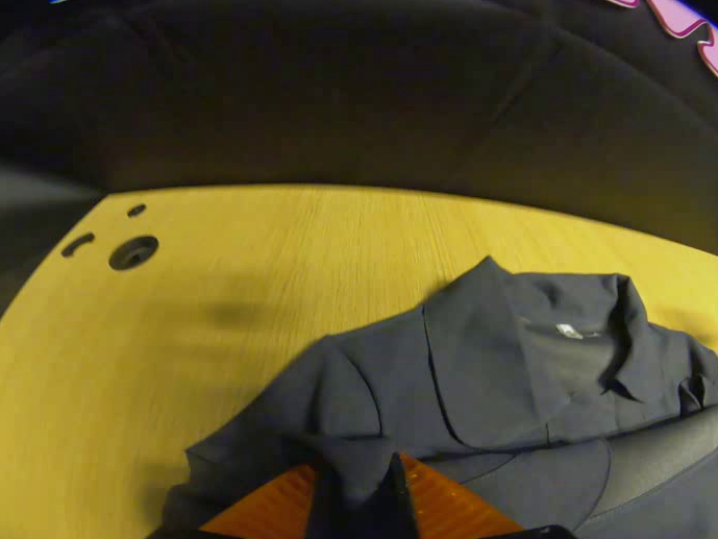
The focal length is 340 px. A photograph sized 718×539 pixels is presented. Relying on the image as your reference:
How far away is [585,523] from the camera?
0.088 meters

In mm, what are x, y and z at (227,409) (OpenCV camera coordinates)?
(-75, 87, 162)

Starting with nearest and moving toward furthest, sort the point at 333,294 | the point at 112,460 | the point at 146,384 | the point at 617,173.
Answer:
1. the point at 112,460
2. the point at 146,384
3. the point at 333,294
4. the point at 617,173

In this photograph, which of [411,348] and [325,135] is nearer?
[411,348]

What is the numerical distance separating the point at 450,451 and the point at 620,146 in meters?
0.362

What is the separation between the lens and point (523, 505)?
0.102m

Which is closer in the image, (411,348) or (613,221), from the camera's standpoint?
(411,348)

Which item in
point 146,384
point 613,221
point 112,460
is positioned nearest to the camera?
point 112,460

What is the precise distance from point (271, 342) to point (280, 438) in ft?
0.247

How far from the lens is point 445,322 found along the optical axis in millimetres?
207

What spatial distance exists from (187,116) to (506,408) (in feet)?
1.245

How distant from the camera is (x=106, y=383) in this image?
16.1 cm

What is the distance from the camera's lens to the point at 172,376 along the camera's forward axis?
17.4 cm

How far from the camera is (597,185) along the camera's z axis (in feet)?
0.990

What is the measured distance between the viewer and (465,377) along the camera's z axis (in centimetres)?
17.8

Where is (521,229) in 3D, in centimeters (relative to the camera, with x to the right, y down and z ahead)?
(17.0, -5.2, 32.2)

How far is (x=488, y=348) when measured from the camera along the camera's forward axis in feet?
0.630

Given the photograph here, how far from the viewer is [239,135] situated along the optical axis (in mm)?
294

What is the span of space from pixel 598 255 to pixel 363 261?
26.9 cm

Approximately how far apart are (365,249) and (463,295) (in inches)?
3.70

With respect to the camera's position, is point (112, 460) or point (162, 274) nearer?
point (112, 460)

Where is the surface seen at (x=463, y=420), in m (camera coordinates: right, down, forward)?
(0.057, 0.090, 0.155)

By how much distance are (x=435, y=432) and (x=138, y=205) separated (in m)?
0.396
